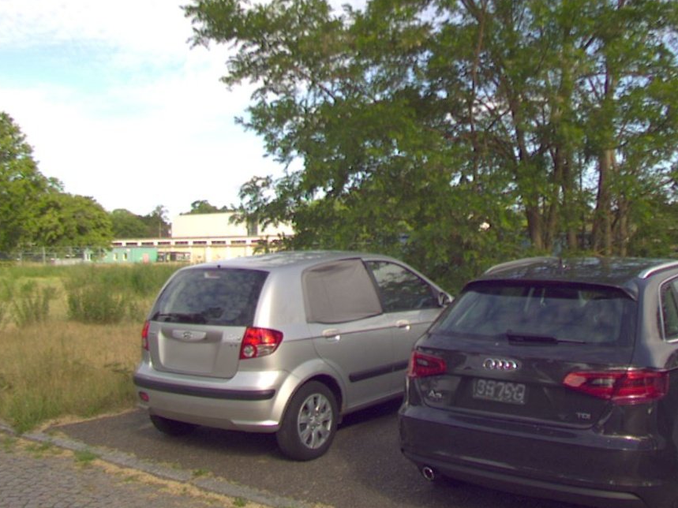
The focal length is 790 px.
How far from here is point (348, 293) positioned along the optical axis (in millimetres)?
6280

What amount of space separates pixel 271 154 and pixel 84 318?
18.2 ft

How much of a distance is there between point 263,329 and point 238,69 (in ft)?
18.3

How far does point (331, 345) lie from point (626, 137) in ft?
18.9

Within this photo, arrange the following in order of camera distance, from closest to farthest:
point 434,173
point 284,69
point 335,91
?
point 434,173
point 284,69
point 335,91

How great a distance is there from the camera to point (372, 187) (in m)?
11.6

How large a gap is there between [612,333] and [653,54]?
693cm

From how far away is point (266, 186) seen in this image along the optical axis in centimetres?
1227

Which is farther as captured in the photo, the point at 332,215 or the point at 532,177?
the point at 332,215

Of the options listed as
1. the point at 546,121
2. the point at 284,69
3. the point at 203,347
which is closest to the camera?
the point at 203,347

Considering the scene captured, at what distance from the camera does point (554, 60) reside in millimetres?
9379

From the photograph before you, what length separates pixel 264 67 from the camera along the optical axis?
10.8 m

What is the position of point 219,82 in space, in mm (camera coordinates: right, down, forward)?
(-1505, -2101, 9931)

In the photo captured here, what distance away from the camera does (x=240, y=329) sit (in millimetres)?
5565

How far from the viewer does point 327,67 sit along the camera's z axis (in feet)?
33.9

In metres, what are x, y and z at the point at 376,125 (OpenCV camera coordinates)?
(0.47, -1.56, 9.71)

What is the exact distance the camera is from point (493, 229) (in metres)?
11.0

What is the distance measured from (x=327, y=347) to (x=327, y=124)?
420 centimetres

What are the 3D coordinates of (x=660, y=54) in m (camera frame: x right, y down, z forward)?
(4.11, -2.49, 9.87)

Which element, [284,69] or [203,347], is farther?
[284,69]

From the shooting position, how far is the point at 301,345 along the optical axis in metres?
5.65

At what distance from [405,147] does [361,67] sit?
1.20 meters
